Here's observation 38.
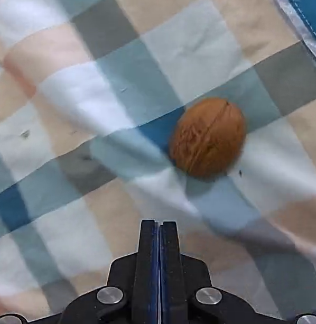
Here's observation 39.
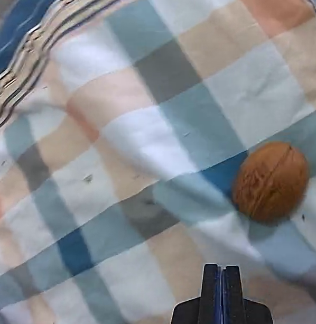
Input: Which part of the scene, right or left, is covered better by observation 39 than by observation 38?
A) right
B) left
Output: B) left
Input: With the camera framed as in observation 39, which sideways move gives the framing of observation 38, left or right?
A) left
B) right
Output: B) right
